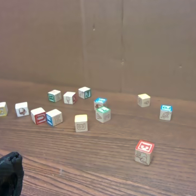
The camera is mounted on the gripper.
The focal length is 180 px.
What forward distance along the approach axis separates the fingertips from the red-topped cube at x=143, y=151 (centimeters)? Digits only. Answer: 18.3
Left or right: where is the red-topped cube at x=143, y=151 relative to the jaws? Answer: right
